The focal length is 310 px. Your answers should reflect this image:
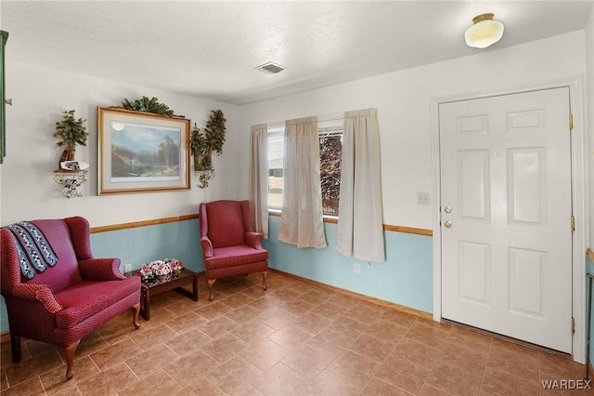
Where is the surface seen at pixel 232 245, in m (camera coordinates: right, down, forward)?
(-0.83, 0.61, 3.97)

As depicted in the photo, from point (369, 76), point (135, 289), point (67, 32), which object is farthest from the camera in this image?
point (369, 76)

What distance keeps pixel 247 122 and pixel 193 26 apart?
2438mm

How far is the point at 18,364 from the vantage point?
2281mm

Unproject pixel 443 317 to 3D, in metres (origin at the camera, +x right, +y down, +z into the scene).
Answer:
(1.36, 1.11, 2.89)

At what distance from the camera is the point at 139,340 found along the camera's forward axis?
2.59m

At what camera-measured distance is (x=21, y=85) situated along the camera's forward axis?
9.04ft

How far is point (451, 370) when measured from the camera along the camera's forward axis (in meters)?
2.18

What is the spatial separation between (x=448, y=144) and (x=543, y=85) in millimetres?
766

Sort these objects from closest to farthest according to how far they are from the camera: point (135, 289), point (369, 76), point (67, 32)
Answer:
point (67, 32) → point (135, 289) → point (369, 76)

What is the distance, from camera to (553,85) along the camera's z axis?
2.32m

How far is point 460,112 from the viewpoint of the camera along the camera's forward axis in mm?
2721

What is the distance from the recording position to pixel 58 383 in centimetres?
207

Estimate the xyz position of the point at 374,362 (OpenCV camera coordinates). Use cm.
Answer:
(57, 121, 229)

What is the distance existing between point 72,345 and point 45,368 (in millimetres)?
368

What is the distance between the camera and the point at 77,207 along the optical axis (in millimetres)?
3123

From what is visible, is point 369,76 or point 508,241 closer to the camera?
point 508,241

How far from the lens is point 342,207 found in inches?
136

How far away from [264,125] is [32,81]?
243 centimetres

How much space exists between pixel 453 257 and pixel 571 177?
107 centimetres

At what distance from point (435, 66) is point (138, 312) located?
11.7 ft

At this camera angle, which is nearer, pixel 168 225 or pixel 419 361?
pixel 419 361

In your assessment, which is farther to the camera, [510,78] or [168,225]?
[168,225]
